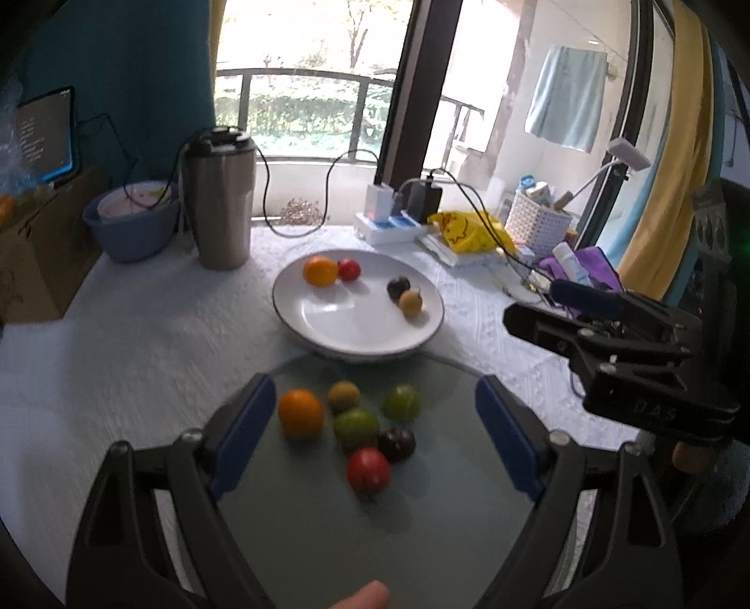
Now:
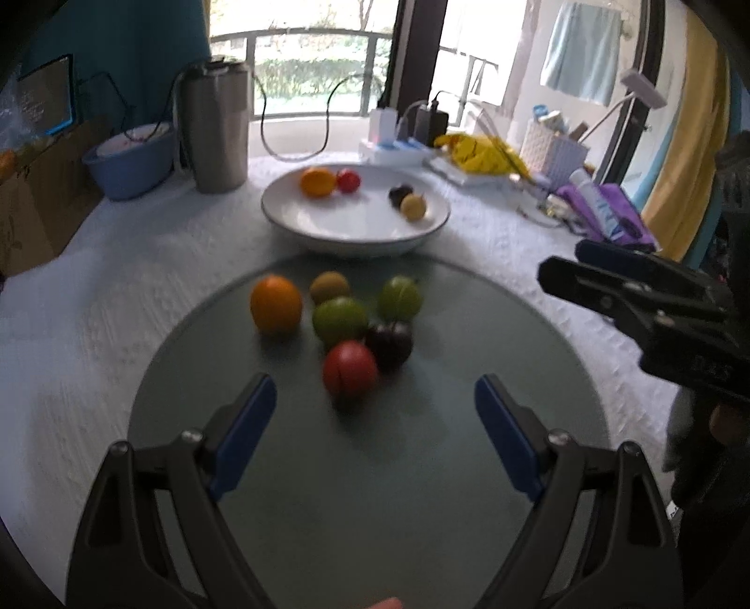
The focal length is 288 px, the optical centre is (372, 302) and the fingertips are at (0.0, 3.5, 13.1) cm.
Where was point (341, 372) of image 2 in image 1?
[363, 475]
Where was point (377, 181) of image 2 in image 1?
[376, 271]
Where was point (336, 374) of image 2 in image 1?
[358, 476]
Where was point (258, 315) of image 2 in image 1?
[287, 424]
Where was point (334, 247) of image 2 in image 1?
[345, 356]
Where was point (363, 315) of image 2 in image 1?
[375, 423]
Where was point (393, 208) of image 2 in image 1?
[392, 302]
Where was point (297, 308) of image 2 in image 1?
[320, 417]
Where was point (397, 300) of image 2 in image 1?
[404, 412]
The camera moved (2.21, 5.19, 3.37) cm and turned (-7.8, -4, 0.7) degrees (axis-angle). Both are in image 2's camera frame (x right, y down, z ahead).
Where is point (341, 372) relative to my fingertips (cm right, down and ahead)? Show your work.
In image 1: (363, 475)
Lens distortion: too large to triangulate
Depth ≈ 13.2 cm
Right of the camera = (x - centre x) * depth / focal length = (341 - 372) * 13.2 / 288 = -1.4 cm
Down from the camera = (y - centre y) * depth / focal length = (372 - 302) * 13.2 / 288 = 3.2 cm
Offset = (right, down, depth) - fingertips = (-1.4, 3.2, 13.2) - (0.0, 3.5, 13.1) = (-1.4, -0.3, 0.1) cm
Between the fingers? yes
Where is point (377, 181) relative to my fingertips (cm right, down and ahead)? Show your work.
In image 1: (376, 271)
Lens distortion: too large to triangulate
Depth ≈ 31.6 cm
Right of the camera ≈ 0.6 cm
Down from the camera ≈ -14.1 cm
Offset = (right, down, depth) - fingertips = (0.6, -14.1, 31.6) - (0.0, 3.5, 13.1) = (0.6, -17.6, 18.5) cm
Between the fingers? no
